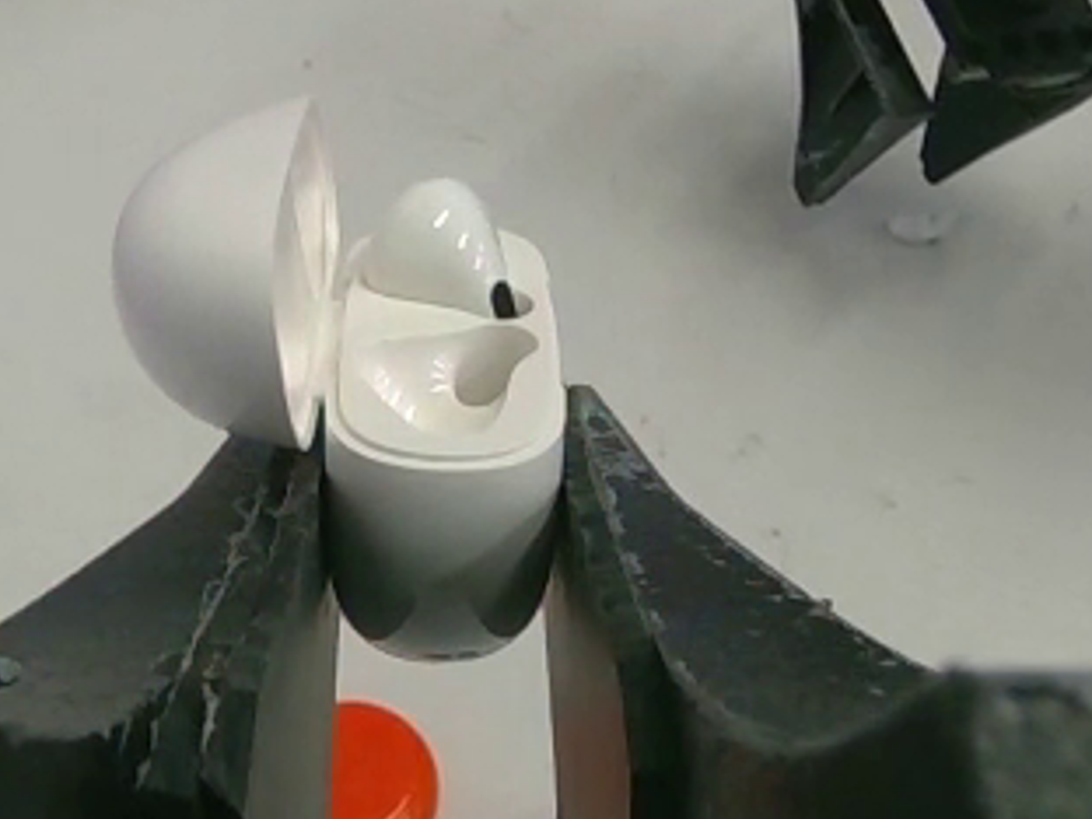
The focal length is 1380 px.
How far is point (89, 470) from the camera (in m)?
0.469
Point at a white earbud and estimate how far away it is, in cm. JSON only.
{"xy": [439, 253], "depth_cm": 13.1}
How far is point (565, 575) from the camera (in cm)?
11.2
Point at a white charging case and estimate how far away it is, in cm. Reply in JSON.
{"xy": [432, 411], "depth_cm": 11.7}
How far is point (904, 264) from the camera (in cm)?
56.0
